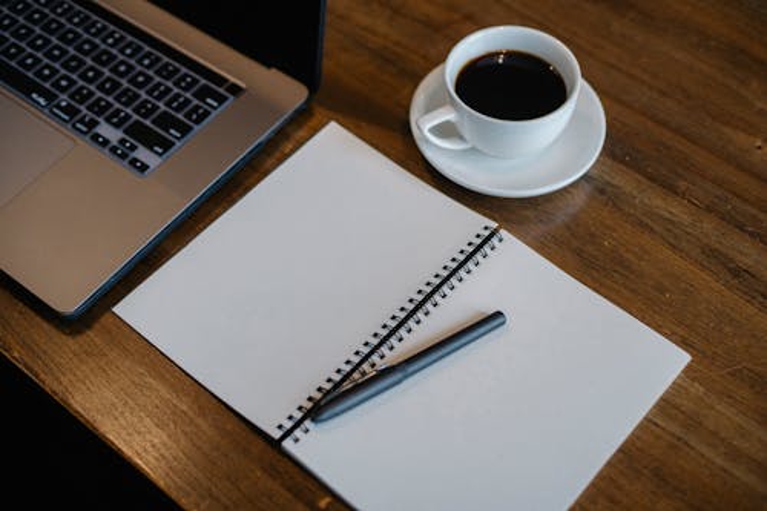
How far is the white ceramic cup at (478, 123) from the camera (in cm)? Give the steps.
Edge pixels: (419, 117), (571, 116)
Actual size parallel to the image plane: about 13.1 cm
Size in the image = sqrt((571 - 419)^2 + (117 - 116)^2) = 152 px
Focal length: about 770 px
Depth = focal length * actual size / size in the image = 770 * 13.1 / 152 = 66.4 cm
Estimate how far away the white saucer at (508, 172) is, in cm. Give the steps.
Edge pixels: (409, 122), (604, 144)
Actual size parallel to the image plane: about 17.4 cm
Size in the image = sqrt((604 - 409)^2 + (144 - 122)^2) = 196 px
Depth = focal length * actual size / size in the image = 770 * 17.4 / 196 = 68.4 cm
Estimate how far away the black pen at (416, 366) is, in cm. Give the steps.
Edge pixels: (311, 421), (504, 313)
Actual size parallel to the image plane: about 16.4 cm
Size in the image = sqrt((504 - 311)^2 + (421 - 313)^2) = 221 px
Depth = focal length * actual size / size in the image = 770 * 16.4 / 221 = 57.1 cm
